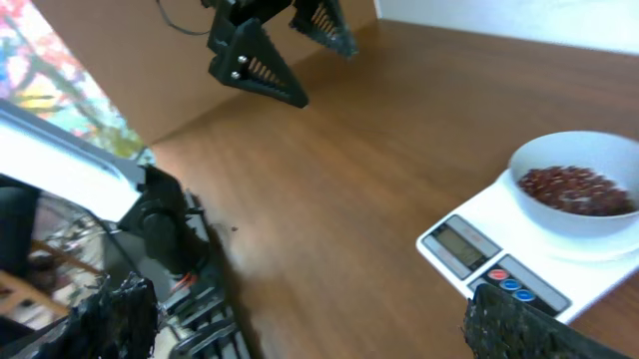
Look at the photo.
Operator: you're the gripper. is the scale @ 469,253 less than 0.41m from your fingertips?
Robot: yes
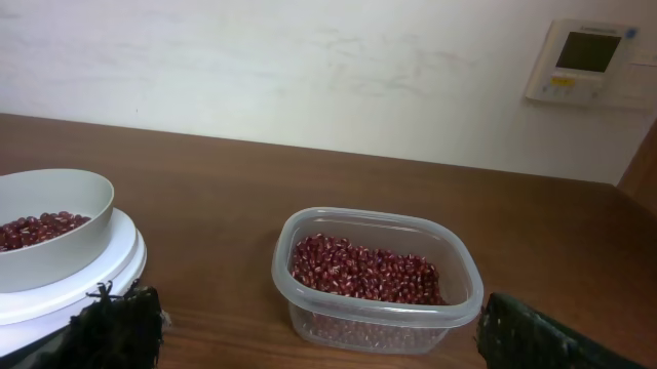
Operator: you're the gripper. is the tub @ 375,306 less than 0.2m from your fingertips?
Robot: yes
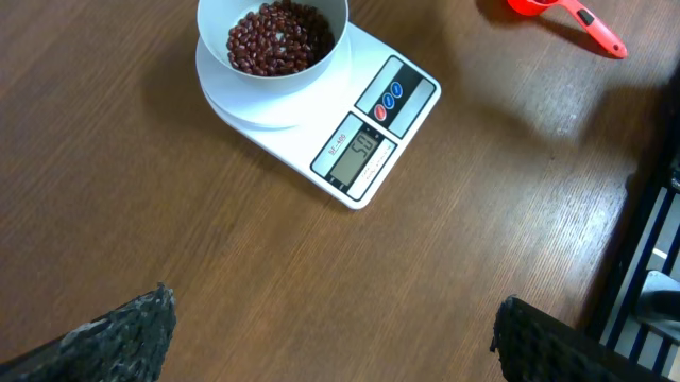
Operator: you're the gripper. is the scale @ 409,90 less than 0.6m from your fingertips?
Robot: yes
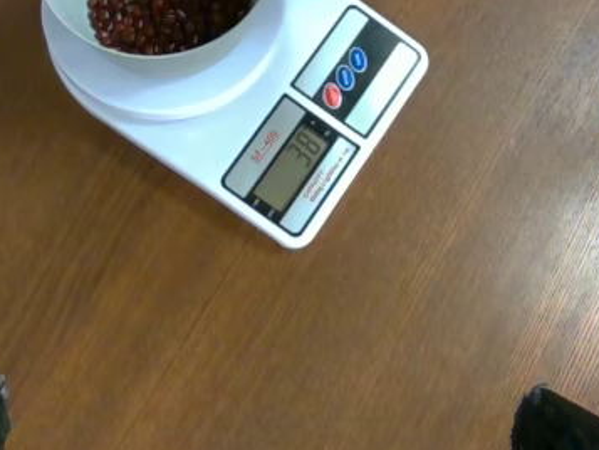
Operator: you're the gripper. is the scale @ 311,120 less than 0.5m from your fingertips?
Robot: yes
